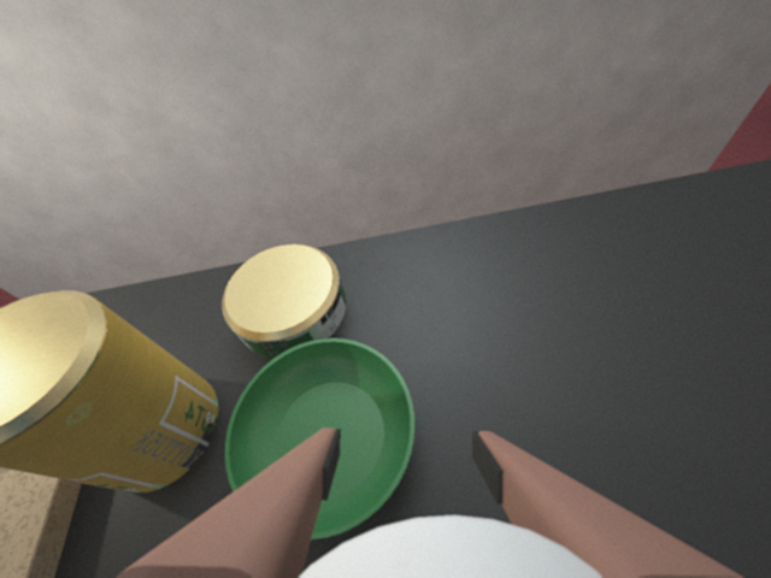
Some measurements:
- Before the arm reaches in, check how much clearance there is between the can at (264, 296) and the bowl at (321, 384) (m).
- 0.007 m
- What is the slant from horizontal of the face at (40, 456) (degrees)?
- 90 deg
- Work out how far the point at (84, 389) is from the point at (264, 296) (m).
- 0.116 m
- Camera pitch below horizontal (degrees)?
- 53 deg
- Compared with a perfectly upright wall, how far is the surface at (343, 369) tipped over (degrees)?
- 52 deg
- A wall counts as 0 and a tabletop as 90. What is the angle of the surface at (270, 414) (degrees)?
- 53 deg
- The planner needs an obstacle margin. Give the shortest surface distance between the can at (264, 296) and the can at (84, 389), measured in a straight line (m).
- 0.035 m
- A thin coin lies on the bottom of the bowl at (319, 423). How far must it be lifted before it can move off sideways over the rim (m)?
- 0.025 m
